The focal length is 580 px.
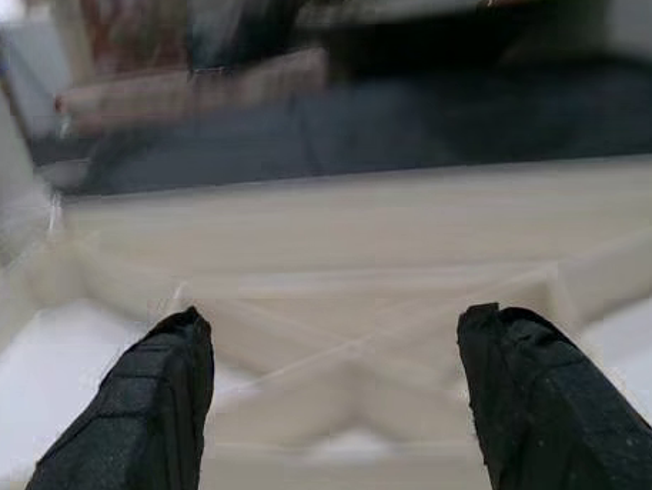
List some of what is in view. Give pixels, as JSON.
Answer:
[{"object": "crossed ribs", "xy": [355, 340]}]

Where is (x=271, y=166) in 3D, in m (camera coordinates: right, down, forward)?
(-0.049, -0.070, 0.516)

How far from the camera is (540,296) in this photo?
25.9cm

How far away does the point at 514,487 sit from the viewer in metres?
0.080

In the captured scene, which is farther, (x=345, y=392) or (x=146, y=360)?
(x=345, y=392)

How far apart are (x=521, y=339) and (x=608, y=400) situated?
0.016 meters

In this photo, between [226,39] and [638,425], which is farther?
[226,39]

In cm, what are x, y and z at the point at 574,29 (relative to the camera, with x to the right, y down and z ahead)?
(35.5, -30.9, 86.6)

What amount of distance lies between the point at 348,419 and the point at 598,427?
155 mm

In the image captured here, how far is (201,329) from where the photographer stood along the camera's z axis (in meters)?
0.100

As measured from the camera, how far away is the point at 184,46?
1016 mm

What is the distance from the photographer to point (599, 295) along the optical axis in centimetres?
26.3

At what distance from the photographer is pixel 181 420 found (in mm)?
79

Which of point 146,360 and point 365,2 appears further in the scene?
point 365,2

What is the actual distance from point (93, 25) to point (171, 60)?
0.472 feet

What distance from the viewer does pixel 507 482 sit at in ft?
0.270

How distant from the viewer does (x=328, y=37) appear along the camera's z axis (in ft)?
2.816
